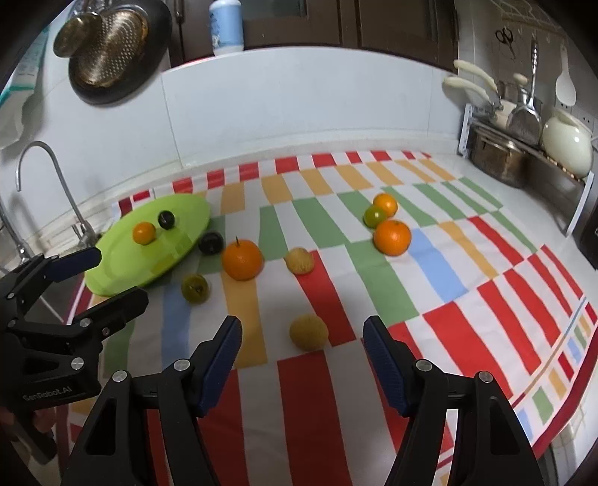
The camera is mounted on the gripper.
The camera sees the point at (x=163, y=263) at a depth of 23.2 centimeters.
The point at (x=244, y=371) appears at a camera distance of 15.7 centimeters.
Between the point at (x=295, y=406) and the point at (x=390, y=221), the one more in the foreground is the point at (x=295, y=406).
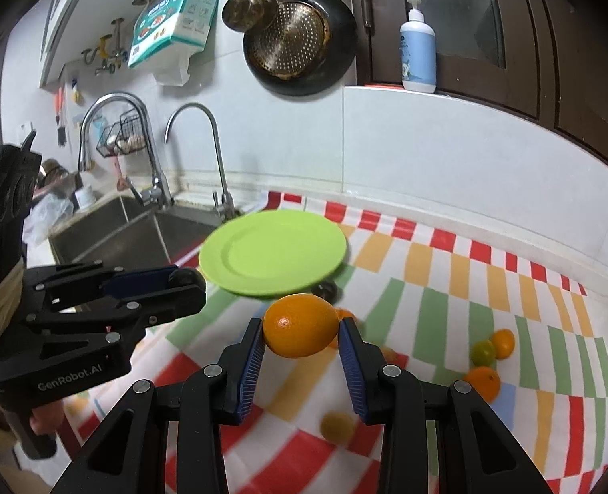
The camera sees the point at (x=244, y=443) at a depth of 14.9 centimeters.
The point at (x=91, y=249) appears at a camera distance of 47.0 centimeters.
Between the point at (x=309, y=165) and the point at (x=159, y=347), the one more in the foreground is the point at (x=159, y=347).
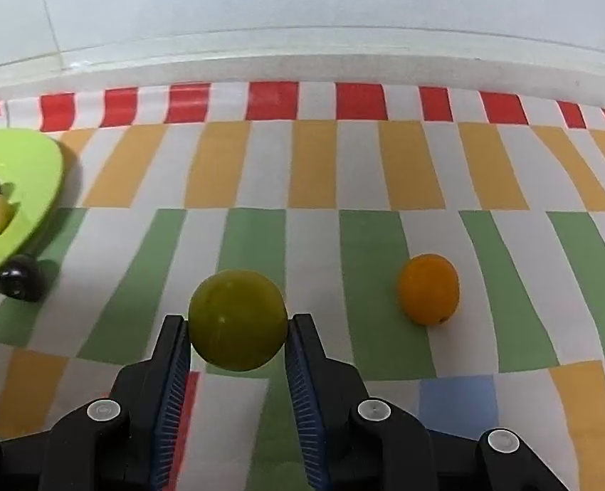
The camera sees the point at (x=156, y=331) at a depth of 21.0 centimeters.
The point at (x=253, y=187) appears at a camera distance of 28.8 centimeters.
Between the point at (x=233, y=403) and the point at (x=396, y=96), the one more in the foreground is the point at (x=233, y=403).
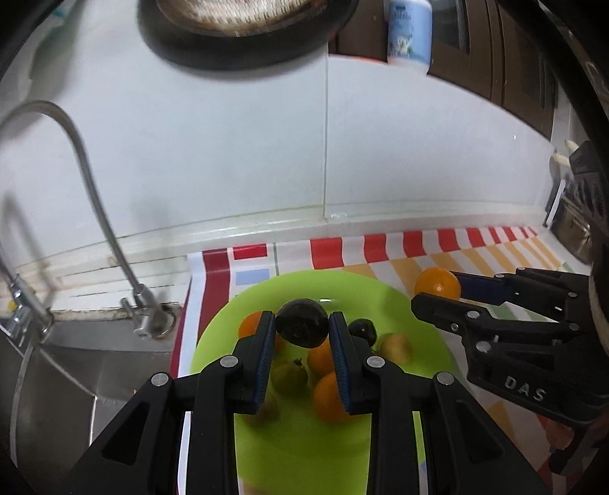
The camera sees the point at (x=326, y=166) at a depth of 25.7 centimeters.
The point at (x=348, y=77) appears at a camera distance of 19.2 centimeters.
